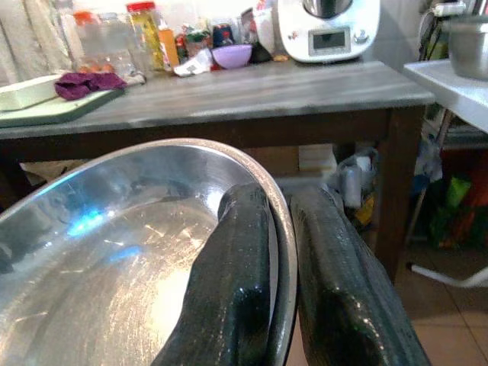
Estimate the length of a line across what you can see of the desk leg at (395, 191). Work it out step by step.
Real size ≈ 6.6 cm
Edges: (379, 189), (409, 193)
Size in the image = √((409 - 379)² + (193 - 189)²) = 30 px
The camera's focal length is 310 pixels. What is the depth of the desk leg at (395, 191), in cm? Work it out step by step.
Depth = focal length × real size / size in the image = 310 × 6.6 / 30 = 68.2 cm
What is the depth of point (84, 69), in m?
1.181
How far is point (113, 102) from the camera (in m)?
0.855
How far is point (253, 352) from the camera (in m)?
0.061
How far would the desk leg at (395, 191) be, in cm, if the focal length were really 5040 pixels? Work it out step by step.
Depth = focal length × real size / size in the image = 5040 × 6.6 / 30 = 1108.8 cm
